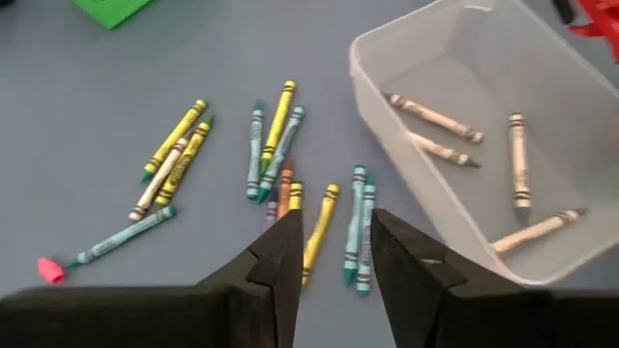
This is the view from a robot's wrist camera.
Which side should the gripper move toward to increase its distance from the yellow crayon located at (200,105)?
right
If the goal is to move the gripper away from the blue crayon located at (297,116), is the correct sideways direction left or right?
right
